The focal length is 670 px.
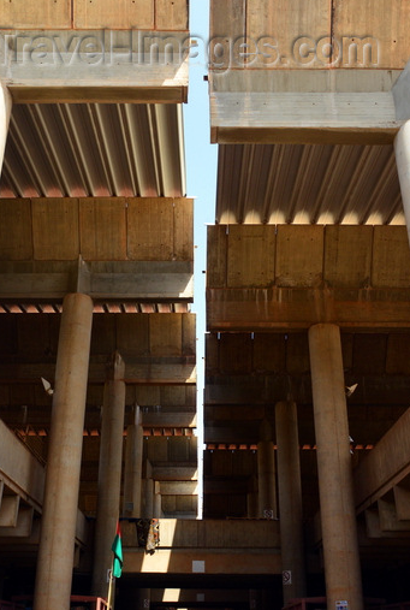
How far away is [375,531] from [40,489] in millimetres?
9859

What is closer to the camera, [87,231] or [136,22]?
[136,22]

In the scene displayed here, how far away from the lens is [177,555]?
25.3 m

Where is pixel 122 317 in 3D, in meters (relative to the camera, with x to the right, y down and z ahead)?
(-3.28, 0.48, 26.31)

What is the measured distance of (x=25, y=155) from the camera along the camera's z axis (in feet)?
55.6

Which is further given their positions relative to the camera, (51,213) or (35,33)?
(51,213)

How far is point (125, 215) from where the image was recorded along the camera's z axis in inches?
813

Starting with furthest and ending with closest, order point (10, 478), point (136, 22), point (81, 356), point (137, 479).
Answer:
1. point (137, 479)
2. point (81, 356)
3. point (10, 478)
4. point (136, 22)

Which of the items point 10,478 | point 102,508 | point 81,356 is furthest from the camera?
point 102,508

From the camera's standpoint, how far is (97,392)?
31.2 metres

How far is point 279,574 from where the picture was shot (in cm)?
2534

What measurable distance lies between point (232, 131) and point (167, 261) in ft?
25.5

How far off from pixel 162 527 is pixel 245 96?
17.6m

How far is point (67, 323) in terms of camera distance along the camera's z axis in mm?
20021

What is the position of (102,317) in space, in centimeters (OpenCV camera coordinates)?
(-404, 48, 2633)

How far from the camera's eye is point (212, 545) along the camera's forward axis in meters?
25.5

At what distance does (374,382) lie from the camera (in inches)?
1085

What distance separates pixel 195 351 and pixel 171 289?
22.0 feet

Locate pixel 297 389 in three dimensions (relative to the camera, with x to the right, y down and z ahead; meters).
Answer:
(3.88, 3.54, 27.83)

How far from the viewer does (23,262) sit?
21.0 m

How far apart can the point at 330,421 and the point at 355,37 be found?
10.5 metres

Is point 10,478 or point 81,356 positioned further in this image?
point 81,356

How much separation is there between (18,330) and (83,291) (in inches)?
267
